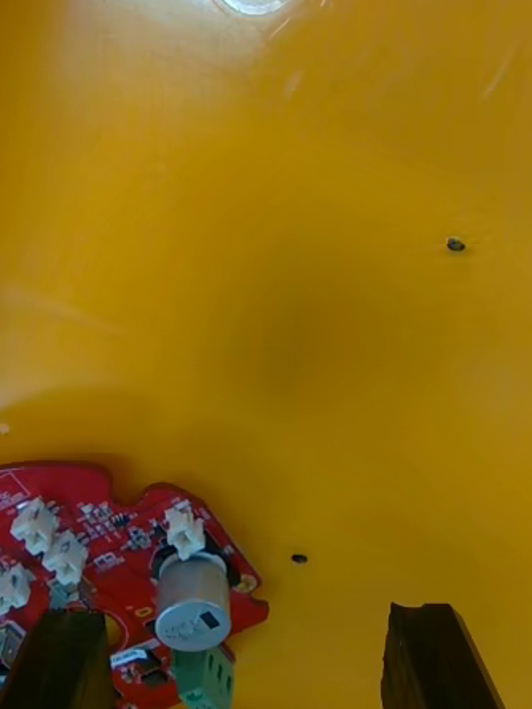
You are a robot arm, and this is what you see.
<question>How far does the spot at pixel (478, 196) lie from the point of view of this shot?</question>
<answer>around 13.0 cm</answer>
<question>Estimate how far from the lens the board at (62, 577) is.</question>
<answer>around 13.4 cm</answer>
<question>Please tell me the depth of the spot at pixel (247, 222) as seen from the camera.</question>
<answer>around 12.9 cm</answer>
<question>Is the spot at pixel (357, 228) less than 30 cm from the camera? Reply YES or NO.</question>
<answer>YES</answer>
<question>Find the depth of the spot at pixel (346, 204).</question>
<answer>around 12.9 cm</answer>
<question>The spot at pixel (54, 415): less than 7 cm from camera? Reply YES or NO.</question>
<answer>NO</answer>
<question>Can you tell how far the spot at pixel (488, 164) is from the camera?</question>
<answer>around 12.8 cm</answer>
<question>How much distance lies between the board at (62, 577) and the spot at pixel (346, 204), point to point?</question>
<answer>around 9.9 cm</answer>
